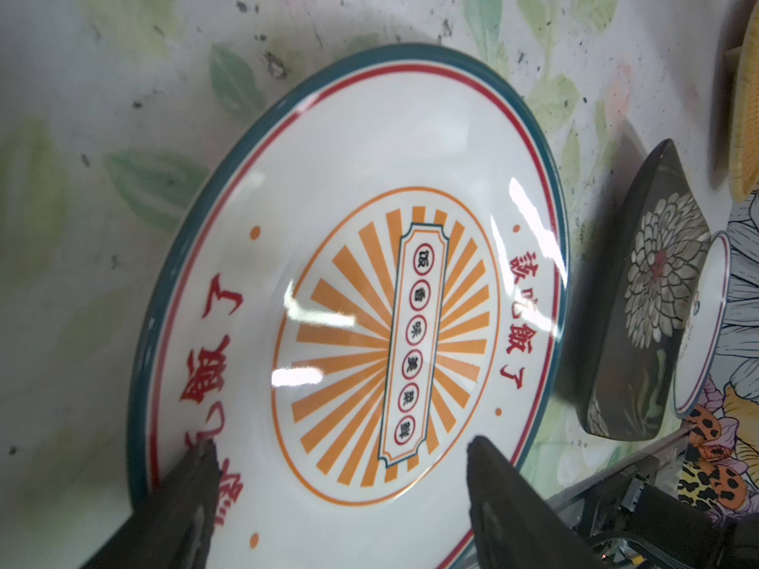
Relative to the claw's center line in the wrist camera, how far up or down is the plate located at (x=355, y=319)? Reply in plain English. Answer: In the gripper frame, the vertical correction needed to align with the plate located at (x=355, y=319) is 0.9 centimeters up.
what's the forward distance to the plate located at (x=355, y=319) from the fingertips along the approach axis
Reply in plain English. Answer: The plate located at (x=355, y=319) lies ahead of the gripper tips, along the gripper axis, by 4.7 centimeters.
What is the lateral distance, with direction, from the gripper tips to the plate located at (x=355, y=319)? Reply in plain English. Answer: Taken left-right from the claw, the plate located at (x=355, y=319) is located 0.5 centimeters right.
